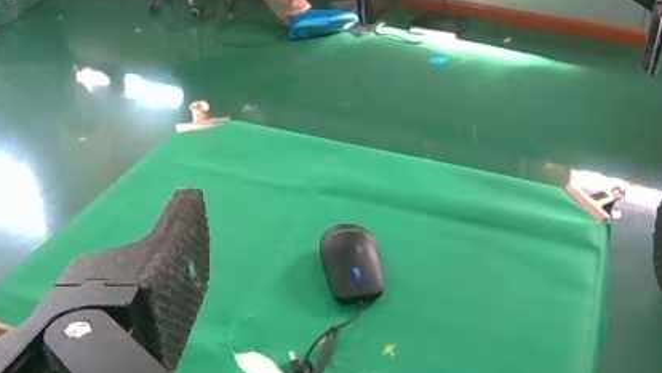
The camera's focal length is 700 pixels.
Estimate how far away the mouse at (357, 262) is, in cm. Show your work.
True size ≈ 6.3 cm
Opposite edges: (323, 270), (380, 257)
Apparent size = √((380 - 323)² + (270 - 257)²) = 58 px
Distance = focal length · true size / apparent size = 700 · 6.3 / 58 = 76.0 cm
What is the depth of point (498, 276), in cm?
77.8
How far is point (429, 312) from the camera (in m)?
0.72
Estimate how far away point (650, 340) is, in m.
1.77
